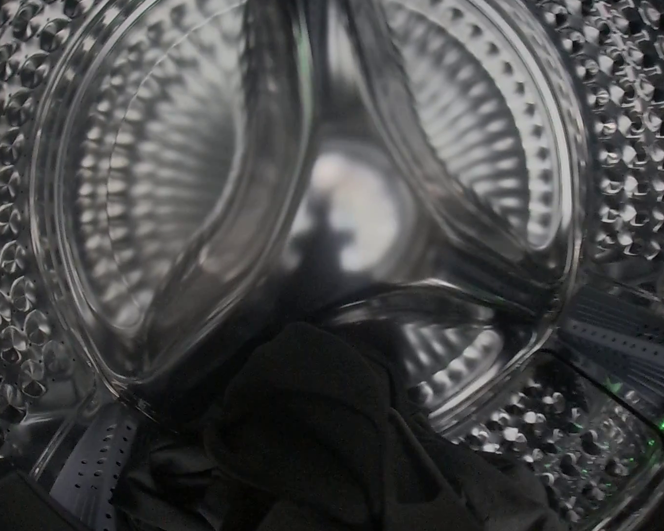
**Question:** Range to the point at [534, 341]?
**Answer:** The point at [534, 341] appears at a camera distance of 204 mm.

**Question:** Distance of the point at [586, 274] from the lens?
**Answer:** The point at [586, 274] appears at a camera distance of 181 mm.

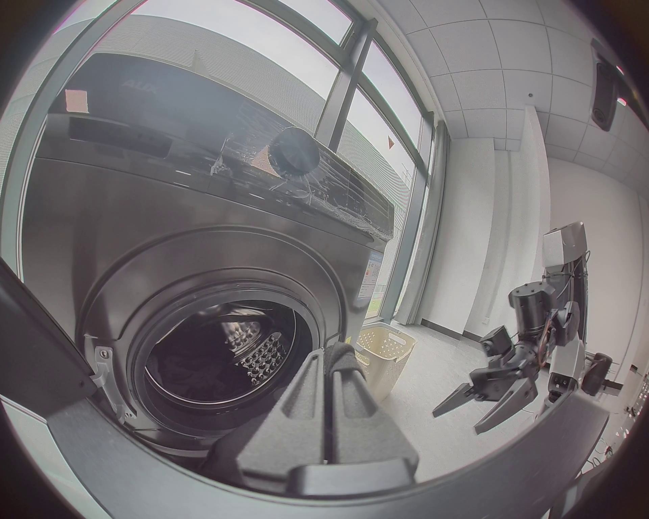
**Question:** Range to the drum at pixel [215, 357]?
**Answer:** The drum at pixel [215, 357] appears at a camera distance of 398 mm.

**Question:** Distance of the point at [178, 204] from the lens?
**Answer:** The point at [178, 204] appears at a camera distance of 128 mm.

